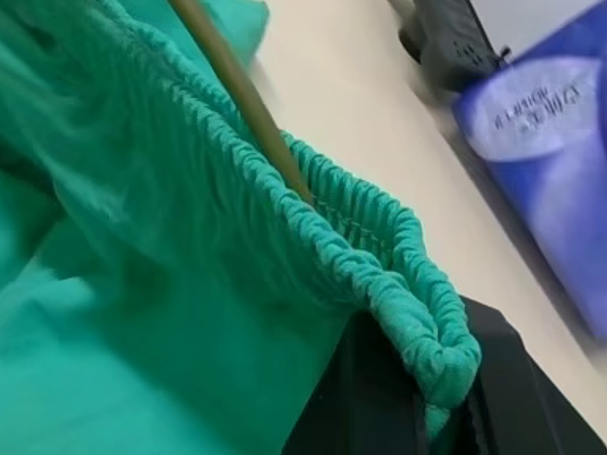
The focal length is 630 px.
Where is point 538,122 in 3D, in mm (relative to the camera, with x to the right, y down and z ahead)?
(185, -83, 480)

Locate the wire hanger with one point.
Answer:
[196, 27]

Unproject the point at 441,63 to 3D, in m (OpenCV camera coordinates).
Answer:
(0.119, -0.140, 0.533)

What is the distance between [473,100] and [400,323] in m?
0.47

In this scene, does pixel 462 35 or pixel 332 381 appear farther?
pixel 462 35

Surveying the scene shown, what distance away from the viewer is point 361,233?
89 millimetres

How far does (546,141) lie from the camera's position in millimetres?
474

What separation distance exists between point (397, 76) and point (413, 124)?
0.06m

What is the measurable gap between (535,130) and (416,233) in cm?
43.5

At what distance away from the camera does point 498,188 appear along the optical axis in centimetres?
54.7

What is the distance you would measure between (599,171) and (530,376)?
0.44 meters

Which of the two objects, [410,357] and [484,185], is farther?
[484,185]

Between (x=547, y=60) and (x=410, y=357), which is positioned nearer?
(x=410, y=357)

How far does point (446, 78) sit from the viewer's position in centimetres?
53.9

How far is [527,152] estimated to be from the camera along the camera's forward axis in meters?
0.48

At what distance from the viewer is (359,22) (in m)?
0.60

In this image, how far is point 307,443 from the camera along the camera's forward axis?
0.204 ft

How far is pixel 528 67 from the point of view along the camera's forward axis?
49.1cm
